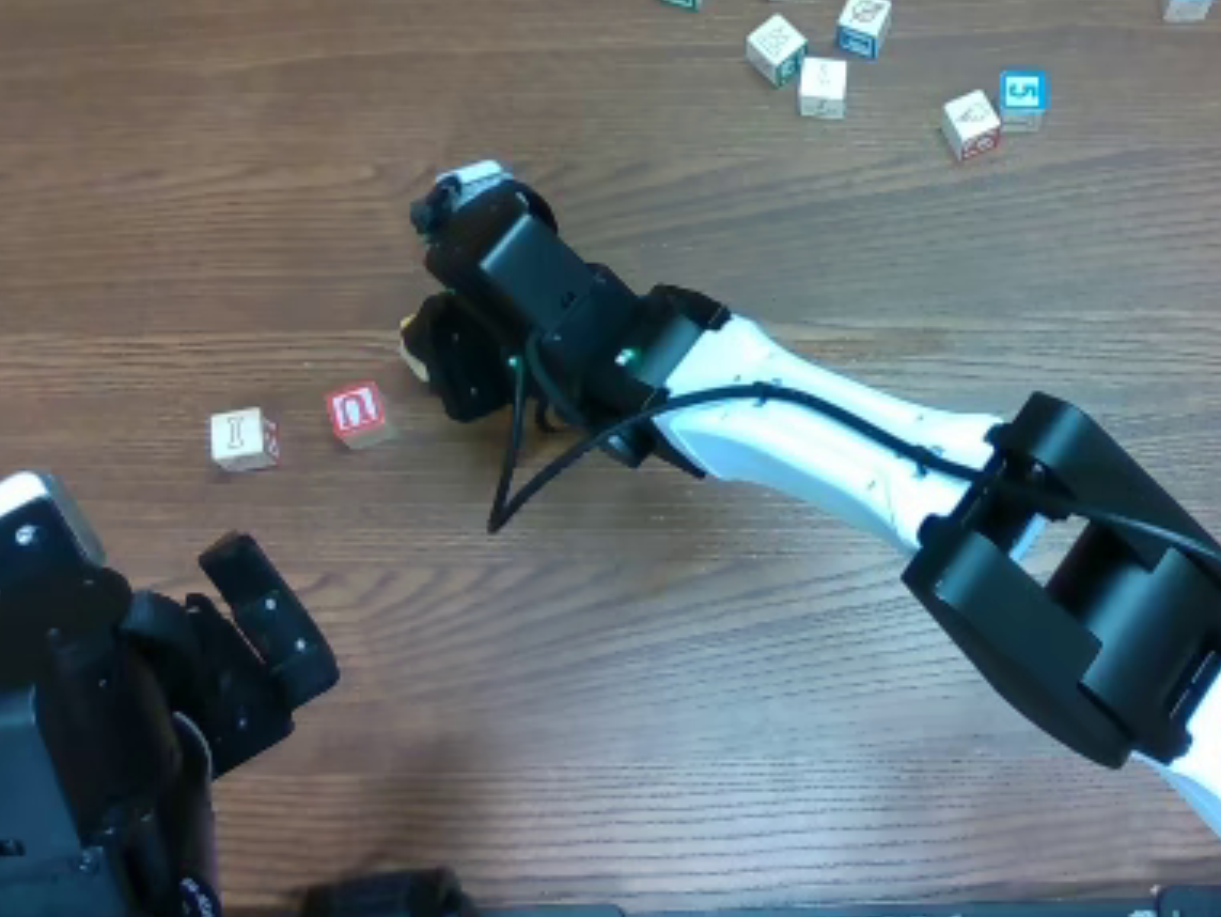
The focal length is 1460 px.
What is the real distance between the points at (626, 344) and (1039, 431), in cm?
23.2
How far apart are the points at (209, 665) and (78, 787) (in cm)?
12.6
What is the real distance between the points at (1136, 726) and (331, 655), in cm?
30.5
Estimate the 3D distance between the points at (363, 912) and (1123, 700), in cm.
38.0
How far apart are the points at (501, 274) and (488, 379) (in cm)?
14.7
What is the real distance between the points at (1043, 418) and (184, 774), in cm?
31.6
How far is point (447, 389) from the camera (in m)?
0.804
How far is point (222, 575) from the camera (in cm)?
54.0
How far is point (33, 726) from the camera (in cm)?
37.7
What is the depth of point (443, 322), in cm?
79.9
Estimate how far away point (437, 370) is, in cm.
79.9
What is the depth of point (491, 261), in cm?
68.1
